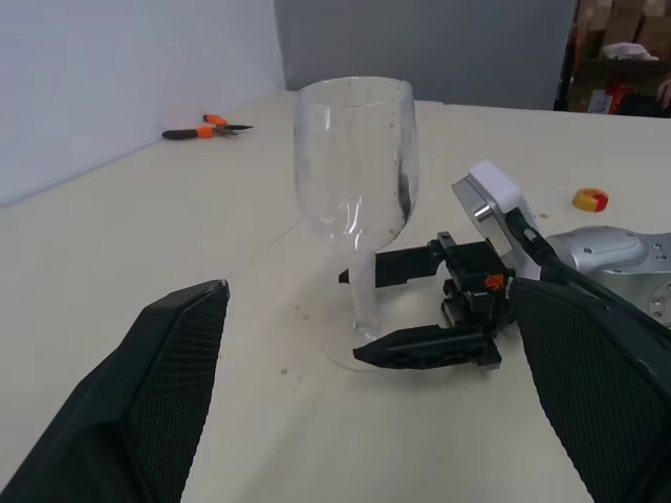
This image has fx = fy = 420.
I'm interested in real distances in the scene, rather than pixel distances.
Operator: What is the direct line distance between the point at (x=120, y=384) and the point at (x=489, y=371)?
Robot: Just about 249 mm.
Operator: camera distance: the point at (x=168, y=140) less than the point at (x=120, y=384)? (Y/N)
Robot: N
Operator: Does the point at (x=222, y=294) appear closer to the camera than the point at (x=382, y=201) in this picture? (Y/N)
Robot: Y
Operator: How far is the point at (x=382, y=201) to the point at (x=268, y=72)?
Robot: It comes to 798 mm.
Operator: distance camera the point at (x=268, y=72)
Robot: The point at (x=268, y=72) sits about 901 mm away.
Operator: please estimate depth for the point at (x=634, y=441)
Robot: Roughly 63 mm from the viewpoint.
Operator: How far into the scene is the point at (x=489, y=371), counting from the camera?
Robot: 265 mm or so.
